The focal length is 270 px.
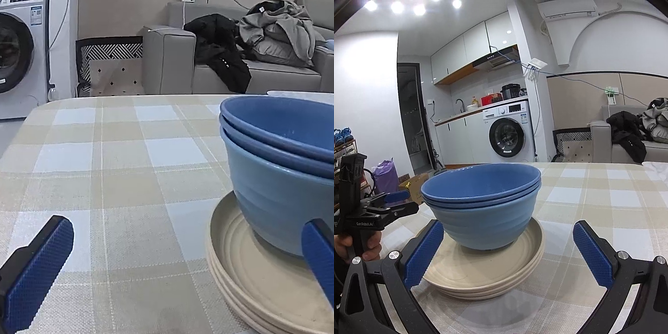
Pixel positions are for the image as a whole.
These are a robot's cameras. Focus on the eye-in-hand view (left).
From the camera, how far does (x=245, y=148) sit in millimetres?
169

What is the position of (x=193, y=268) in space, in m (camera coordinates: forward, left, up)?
(0.240, -0.023, -0.095)

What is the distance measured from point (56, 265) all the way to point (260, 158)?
0.13 m

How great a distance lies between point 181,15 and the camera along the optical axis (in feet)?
7.05

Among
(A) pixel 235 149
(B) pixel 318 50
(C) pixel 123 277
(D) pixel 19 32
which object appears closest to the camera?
(A) pixel 235 149

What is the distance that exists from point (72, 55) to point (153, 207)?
182.3cm

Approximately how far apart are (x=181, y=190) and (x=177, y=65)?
1481 millimetres

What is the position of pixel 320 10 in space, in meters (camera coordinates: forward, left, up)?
(2.450, -1.786, 1.814)

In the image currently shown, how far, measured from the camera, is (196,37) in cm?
176.6

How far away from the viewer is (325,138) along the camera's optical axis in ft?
0.83

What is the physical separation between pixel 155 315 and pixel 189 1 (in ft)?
8.17

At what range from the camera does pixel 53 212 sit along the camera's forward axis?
29.6 cm

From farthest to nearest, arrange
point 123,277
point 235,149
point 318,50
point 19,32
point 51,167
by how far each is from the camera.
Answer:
point 318,50 > point 19,32 > point 51,167 > point 123,277 > point 235,149

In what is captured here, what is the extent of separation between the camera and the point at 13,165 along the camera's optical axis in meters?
0.38

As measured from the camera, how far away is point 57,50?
1.66 meters

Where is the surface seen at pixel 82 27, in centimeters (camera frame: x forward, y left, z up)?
(212.6, 77.6, 122.6)

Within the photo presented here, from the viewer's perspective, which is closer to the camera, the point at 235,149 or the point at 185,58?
the point at 235,149

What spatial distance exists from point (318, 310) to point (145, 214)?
204 mm

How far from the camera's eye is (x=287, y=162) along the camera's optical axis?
14.2 centimetres

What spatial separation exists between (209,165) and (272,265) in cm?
20.7

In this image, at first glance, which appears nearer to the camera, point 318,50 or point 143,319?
point 143,319

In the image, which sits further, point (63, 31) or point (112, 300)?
point (63, 31)

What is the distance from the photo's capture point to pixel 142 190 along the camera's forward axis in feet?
1.13
